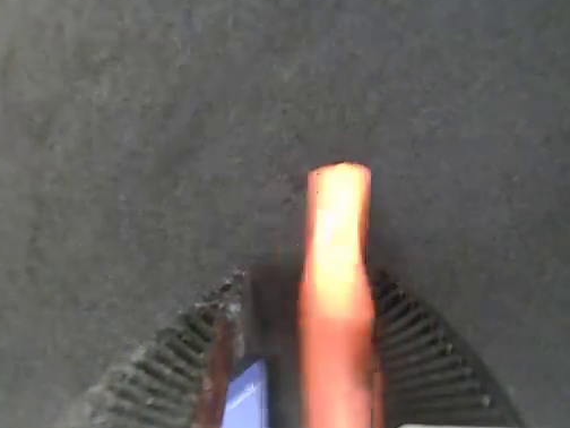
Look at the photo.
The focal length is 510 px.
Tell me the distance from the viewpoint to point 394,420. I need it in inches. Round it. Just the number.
3
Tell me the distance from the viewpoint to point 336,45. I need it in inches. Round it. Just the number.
4
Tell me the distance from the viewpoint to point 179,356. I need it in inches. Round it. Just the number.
4
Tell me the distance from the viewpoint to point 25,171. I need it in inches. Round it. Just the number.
4
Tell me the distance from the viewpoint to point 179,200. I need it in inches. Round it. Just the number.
4
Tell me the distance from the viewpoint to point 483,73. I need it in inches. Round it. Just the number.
4
